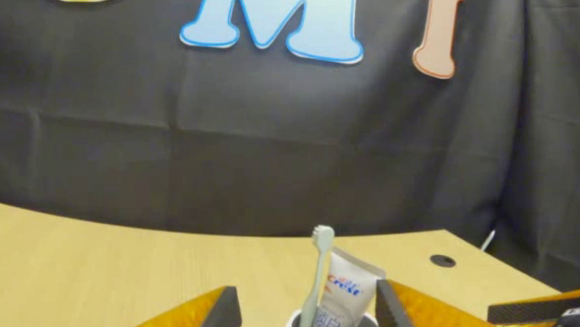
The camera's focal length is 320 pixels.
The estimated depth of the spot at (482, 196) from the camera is 95.1 cm.
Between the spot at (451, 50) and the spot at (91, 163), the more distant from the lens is the spot at (451, 50).
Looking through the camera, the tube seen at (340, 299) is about 21.6 cm away.
